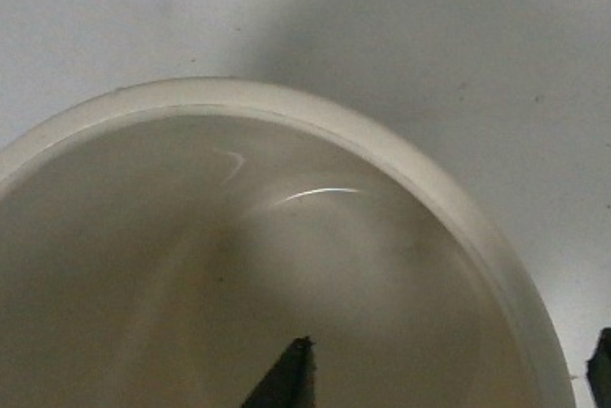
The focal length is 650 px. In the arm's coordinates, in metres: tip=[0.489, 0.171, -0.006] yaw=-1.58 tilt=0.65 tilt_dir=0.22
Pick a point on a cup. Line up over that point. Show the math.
Cup: at (174, 338)
Spot straight below the gripper: (442, 320)
Error right in the image ≈ -0.063 m
Error up in the image ≈ -0.006 m
Image right, in the arm's axes = (cos(yaw), sin(yaw)) = (cos(-1.58), sin(-1.58)) = (-0.009, -1.000)
Image up, in the arm's axes = (-sin(yaw), cos(yaw)) = (1.000, -0.009)
Move = error right * image right + error up * image up = -0.063 * (-0.009, -1.000) + (-0.006) * (1.000, -0.009) = (-0.005, 0.063) m
New position = tip + move = (0.489, 0.171) + (-0.005, 0.063) = (0.484, 0.234) m
Length of the move = sqrt((-0.005)^2 + 0.063^2) = 0.063 m
Lined up before the move (within 0.02 m)? 0.063 >= 0.02, so no
